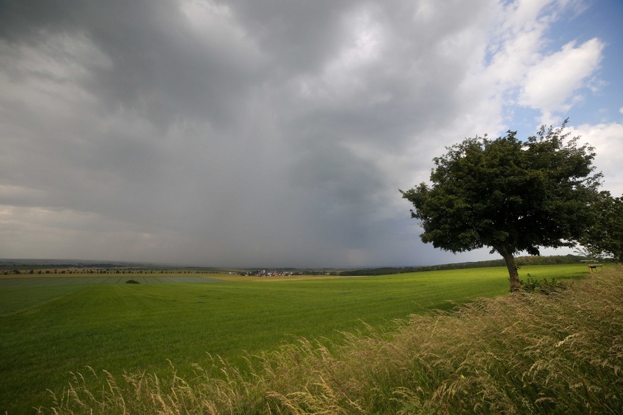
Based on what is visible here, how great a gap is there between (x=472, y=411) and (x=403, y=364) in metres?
1.76

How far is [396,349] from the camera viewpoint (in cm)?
622

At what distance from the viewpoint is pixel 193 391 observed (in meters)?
8.24

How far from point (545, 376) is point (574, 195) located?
60.5 feet

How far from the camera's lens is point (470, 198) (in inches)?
636

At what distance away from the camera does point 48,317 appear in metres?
27.2

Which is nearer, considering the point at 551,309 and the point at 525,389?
the point at 525,389

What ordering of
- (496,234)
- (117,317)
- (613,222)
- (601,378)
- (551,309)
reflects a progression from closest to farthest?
1. (601,378)
2. (551,309)
3. (496,234)
4. (613,222)
5. (117,317)

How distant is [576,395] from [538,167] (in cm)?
1827

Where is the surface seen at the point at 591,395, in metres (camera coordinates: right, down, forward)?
(3.71, 2.50, 3.32)

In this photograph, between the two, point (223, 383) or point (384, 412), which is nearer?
point (384, 412)

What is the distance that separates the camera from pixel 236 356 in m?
12.8

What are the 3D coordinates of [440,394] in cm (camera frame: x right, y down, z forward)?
(232, 336, 449)

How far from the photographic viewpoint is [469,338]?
5762 mm

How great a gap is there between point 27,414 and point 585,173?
32.8 meters

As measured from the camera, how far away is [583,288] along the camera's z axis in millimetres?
9008

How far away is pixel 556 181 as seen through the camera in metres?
17.4

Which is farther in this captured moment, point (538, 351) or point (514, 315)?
point (514, 315)

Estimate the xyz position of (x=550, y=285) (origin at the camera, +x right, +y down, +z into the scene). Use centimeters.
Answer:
(1322, 429, 1381)

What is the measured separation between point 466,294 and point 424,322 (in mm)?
24528

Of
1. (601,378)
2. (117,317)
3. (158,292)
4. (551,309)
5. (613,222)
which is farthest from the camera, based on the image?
(158,292)

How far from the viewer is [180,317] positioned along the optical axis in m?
26.0

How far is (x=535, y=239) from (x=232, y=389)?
20.1m
